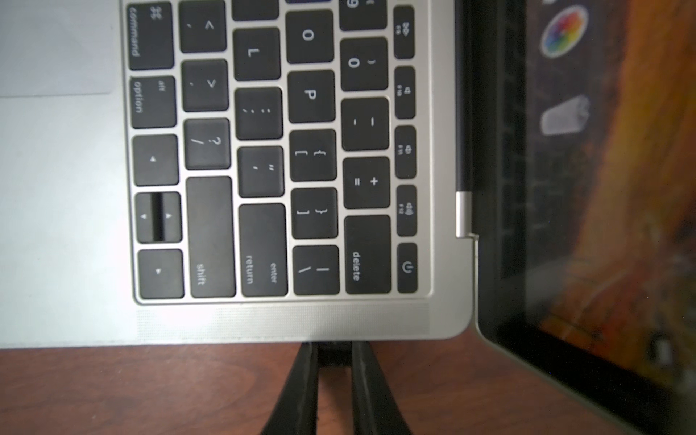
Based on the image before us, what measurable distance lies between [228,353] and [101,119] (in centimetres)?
9.2

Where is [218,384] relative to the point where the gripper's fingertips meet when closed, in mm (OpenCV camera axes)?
(-49, 14, 4)

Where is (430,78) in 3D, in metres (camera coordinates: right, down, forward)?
(0.032, -0.044, 0.084)

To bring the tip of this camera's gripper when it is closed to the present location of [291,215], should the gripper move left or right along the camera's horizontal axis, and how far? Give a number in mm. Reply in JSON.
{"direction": "left", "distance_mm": 17}

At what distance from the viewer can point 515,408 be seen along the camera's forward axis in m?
0.100

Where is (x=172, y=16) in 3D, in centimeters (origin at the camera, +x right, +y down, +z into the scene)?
(-5.6, -6.3, 8.3)

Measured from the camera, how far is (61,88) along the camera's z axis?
0.279 ft

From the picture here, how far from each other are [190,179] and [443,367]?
11.8 cm

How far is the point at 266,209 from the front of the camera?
0.286 ft

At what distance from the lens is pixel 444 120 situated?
8.5 centimetres

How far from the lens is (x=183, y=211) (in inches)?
3.42

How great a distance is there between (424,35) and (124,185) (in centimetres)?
11.6

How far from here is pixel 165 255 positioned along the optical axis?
0.288ft

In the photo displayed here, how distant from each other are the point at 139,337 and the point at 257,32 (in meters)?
0.111

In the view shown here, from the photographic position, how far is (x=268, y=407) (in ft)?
0.328

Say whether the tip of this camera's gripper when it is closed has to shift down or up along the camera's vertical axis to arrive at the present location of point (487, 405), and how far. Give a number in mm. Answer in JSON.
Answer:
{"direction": "down", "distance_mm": 23}

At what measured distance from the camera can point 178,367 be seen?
9.9 cm

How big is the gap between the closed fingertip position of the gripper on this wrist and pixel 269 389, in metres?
0.033

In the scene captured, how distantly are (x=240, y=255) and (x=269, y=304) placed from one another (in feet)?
0.065

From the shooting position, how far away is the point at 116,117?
0.279 feet

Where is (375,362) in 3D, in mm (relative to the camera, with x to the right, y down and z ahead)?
(12, 44, 77)

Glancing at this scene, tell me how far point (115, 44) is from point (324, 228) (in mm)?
93
